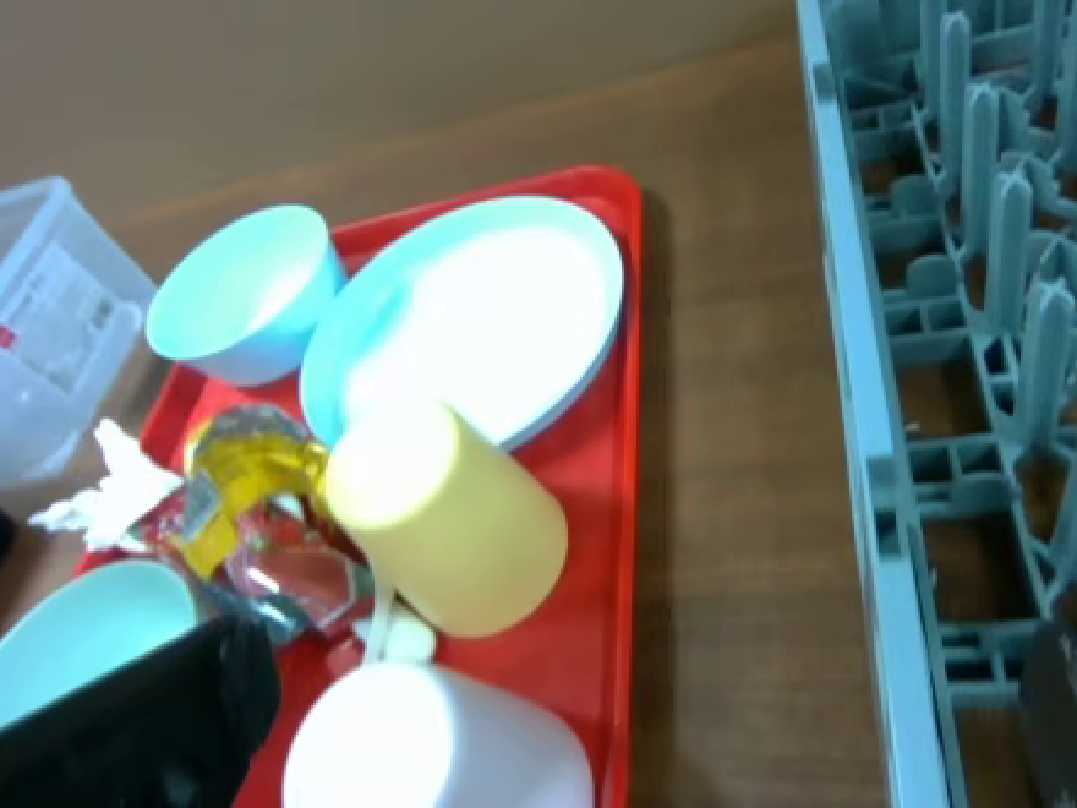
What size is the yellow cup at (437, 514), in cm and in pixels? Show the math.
Actual span ≈ 10.1 cm
Endpoints: (340, 438), (543, 597)
Span in pixels = √((543 - 340)² + (597 - 438)²) = 258 px
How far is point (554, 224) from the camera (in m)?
0.447
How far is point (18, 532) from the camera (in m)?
0.458
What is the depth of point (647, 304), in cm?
41.4
